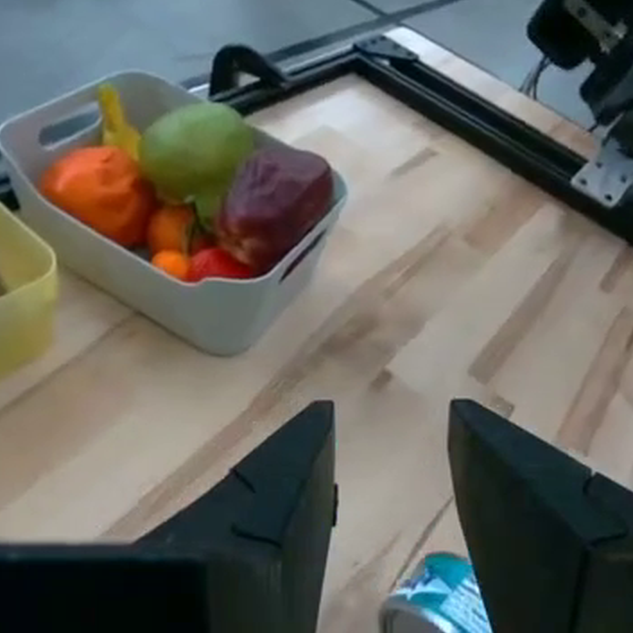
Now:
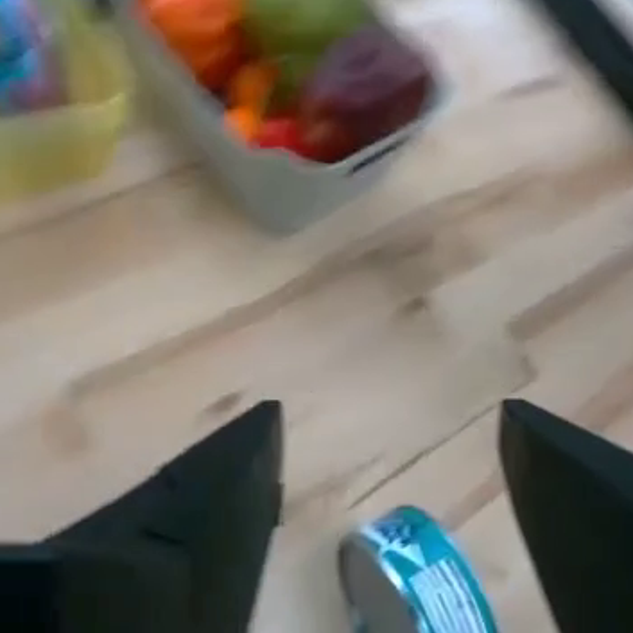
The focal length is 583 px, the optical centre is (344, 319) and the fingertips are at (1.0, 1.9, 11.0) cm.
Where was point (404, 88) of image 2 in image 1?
[309, 189]
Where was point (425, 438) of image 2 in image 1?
[435, 502]
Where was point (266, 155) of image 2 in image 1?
[201, 284]
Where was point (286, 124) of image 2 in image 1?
[209, 253]
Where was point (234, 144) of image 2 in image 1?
[168, 284]
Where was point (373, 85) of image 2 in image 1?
[281, 194]
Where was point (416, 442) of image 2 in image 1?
[428, 508]
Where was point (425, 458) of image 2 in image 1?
[440, 521]
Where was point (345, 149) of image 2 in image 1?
[273, 258]
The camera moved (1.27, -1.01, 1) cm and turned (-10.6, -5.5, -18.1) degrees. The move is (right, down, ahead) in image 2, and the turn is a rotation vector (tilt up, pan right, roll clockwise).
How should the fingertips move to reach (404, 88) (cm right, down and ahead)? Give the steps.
In image 1: (309, 189)
Lens distortion: small
Corrected for the turn = (309, 189) rotated by (10.6, 5.5, 18.1) degrees = (426, 75)
Shift in x = 426 − 404 = 22 px
Pixels from centre = 426 − 344 = 82 px
Depth = (focal length × move right − pixels from centre × move ahead) ÷ shift = (583 × 1.27 − 82 × 1) ÷ 22 = (740.41 − 82) ÷ 22 = 658.41 ÷ 22 = 29.9 cm
Right of the camera = (x − centre x) × depth ÷ focal length = (404 − 344) × 29.9 ÷ 583 = 3.1 cm
Down from the camera = (y − centre y) × depth ÷ focal length = (88 − 319) × 29.9 ÷ 583 = -11.8 cm
From the fingertips = (right, down, depth) − fingertips = (3.1, -11.8, 29.9) − (1.0, 1.9, 11.0) = (2.1, -13.7, 18.9) cm
Is that point where the fingertips would close? no
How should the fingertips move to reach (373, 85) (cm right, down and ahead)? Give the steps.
In image 1: (281, 194)
Lens distortion: small
Corrected for the turn = (281, 194) rotated by (10.6, 5.5, 18.1) degrees = (396, 72)
Shift in x = 396 − 373 = 23 px
Pixels from centre = 396 − 344 = 52 px
Depth = (focal length × move right − pixels from centre × move ahead) ÷ shift = (583 × 1.27 − 52 × 1) ÷ 23 = (740.41 − 52) ÷ 23 = 688.41 ÷ 23 = 29.9 cm
Right of the camera = (x − centre x) × depth ÷ focal length = (373 − 344) × 29.9 ÷ 583 = 1.5 cm
Down from the camera = (y − centre y) × depth ÷ focal length = (85 − 319) × 29.9 ÷ 583 = -12.0 cm
From the fingertips = (right, down, depth) − fingertips = (1.5, -12.0, 29.9) − (1.0, 1.9, 11.0) = (0.5, -13.9, 18.9) cm
Is that point where the fingertips would close? no
